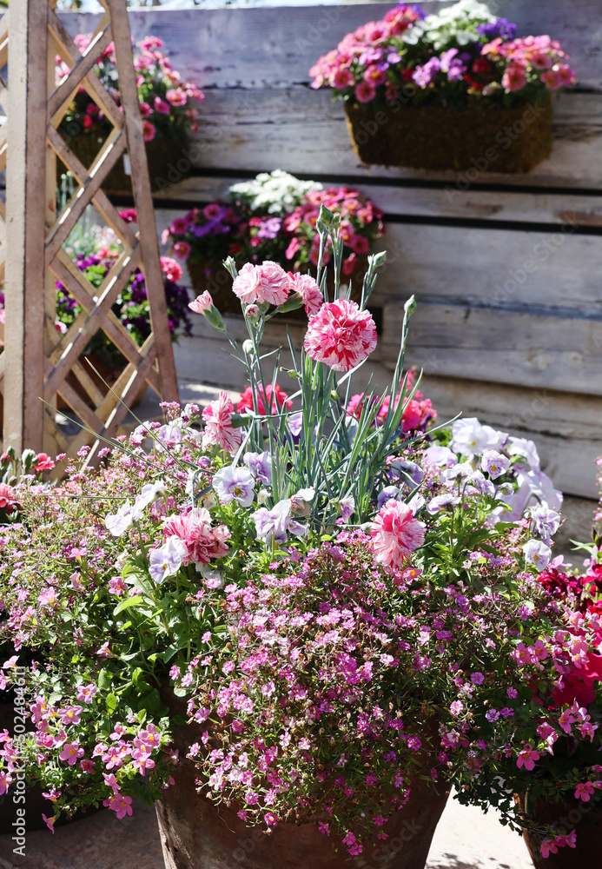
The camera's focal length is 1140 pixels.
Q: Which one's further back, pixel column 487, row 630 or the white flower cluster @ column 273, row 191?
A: the white flower cluster @ column 273, row 191
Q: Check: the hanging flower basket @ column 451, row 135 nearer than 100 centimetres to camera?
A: no
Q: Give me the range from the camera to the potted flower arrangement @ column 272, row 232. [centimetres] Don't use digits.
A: two hundred forty-three centimetres
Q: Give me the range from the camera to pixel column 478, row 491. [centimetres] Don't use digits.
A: one hundred forty-six centimetres
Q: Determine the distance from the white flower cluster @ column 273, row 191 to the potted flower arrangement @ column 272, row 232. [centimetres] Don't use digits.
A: eleven centimetres
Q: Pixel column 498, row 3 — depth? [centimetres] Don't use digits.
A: two hundred thirty centimetres
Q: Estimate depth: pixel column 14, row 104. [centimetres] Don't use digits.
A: one hundred seventy-five centimetres
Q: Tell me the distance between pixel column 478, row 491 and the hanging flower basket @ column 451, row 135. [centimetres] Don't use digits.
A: one hundred seven centimetres
